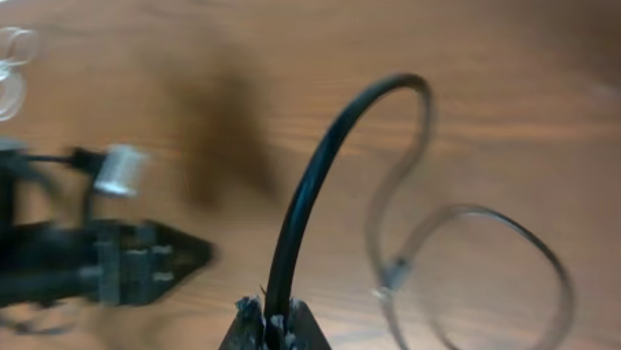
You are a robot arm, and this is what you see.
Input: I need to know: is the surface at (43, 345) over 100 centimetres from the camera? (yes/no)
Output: No
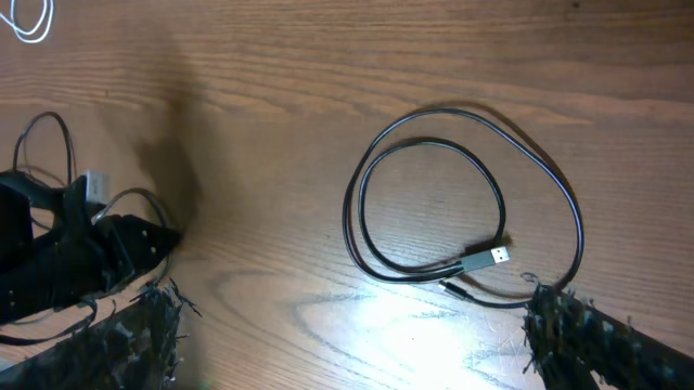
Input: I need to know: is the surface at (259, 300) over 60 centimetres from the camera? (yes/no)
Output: No
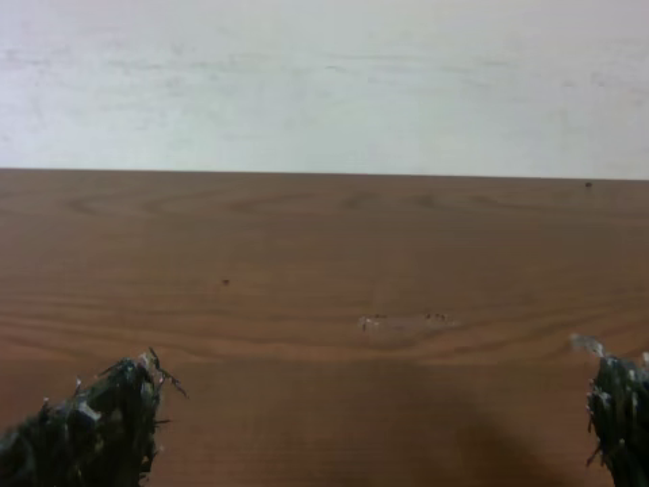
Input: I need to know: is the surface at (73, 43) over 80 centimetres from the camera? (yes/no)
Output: No
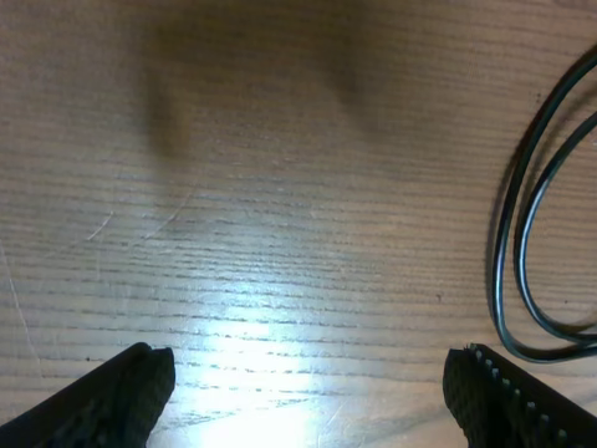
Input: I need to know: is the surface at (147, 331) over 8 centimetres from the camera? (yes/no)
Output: Yes
